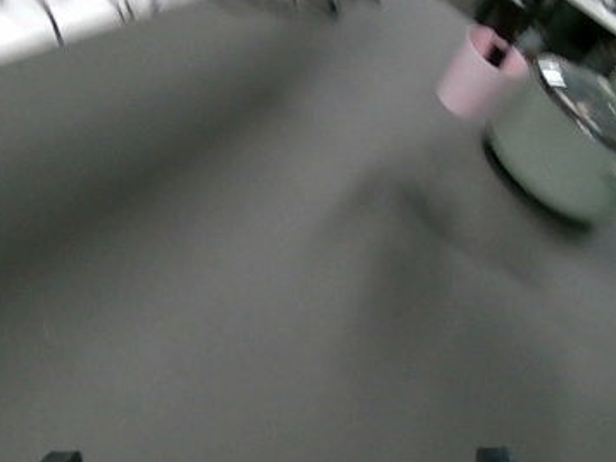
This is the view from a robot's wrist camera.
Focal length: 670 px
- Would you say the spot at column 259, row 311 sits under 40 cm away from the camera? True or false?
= False.
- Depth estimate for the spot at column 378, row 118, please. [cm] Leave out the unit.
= 92.1
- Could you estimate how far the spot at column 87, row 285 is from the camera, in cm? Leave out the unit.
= 51.6
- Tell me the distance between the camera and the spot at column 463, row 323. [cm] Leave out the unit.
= 69.8
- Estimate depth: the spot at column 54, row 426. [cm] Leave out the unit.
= 42.9
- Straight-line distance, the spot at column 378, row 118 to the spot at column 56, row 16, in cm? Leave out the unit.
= 42.3
